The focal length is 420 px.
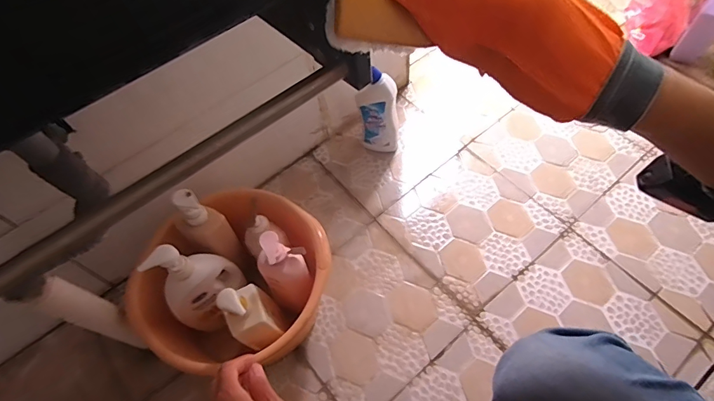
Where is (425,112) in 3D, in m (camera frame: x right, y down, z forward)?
(0.186, -0.238, 1.134)

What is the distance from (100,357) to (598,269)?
105.0 centimetres

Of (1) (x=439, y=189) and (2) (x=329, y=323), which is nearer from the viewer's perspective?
(2) (x=329, y=323)

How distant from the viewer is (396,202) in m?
1.002

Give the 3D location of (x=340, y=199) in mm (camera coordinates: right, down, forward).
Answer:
(-40, -2, 1008)

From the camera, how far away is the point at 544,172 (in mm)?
1028

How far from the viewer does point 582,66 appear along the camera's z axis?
0.848 ft

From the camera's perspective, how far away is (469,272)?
90.1 centimetres

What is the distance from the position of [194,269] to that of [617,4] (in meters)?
1.407

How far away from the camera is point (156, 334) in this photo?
2.314 ft

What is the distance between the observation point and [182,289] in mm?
713

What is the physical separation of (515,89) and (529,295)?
686 millimetres

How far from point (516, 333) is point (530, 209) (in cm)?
29.2

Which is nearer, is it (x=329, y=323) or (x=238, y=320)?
(x=238, y=320)

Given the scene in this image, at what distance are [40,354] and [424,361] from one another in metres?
0.792

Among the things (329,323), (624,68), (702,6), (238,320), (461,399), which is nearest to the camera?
(624,68)

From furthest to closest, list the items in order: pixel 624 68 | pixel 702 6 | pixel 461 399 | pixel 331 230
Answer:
pixel 702 6, pixel 331 230, pixel 461 399, pixel 624 68

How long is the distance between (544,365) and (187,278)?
54.9 centimetres

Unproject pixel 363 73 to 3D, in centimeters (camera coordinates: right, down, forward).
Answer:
(0.6, -11.9, 39.1)

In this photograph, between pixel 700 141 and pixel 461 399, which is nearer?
pixel 700 141

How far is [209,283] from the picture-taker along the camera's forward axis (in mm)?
754

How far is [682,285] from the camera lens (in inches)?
33.72

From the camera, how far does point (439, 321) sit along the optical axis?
854 millimetres
